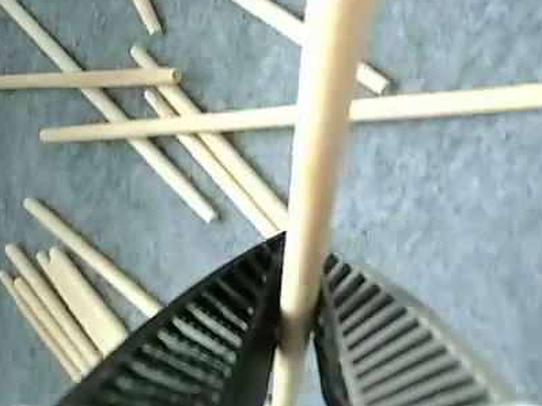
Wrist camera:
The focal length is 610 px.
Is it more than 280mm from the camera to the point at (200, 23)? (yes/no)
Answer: no
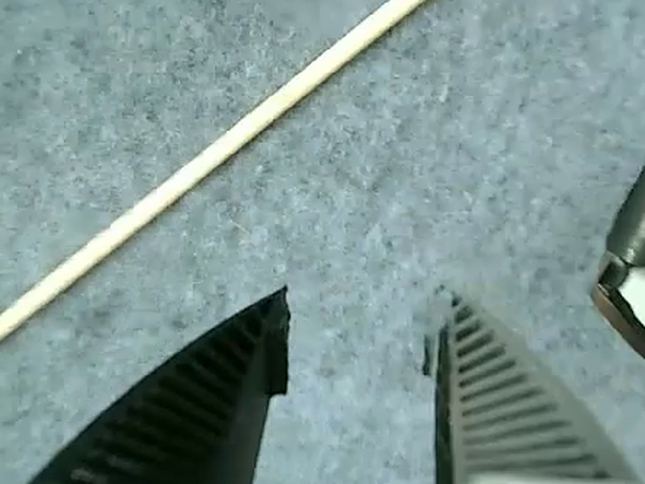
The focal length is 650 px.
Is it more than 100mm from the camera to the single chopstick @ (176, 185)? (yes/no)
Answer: yes
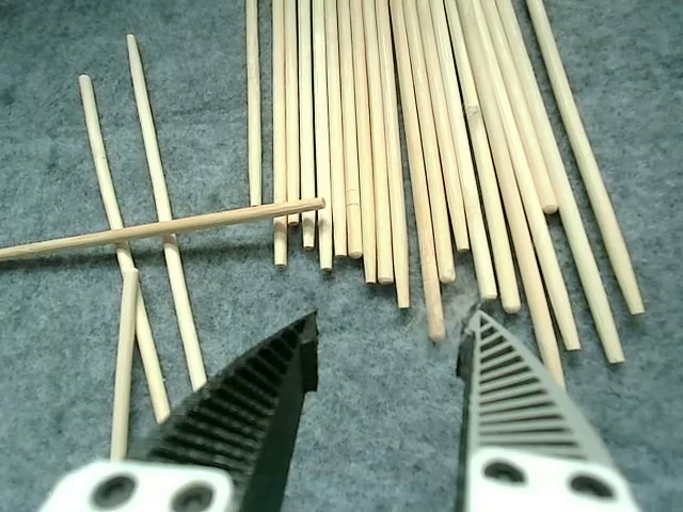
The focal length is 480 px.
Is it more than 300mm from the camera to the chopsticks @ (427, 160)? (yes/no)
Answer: no
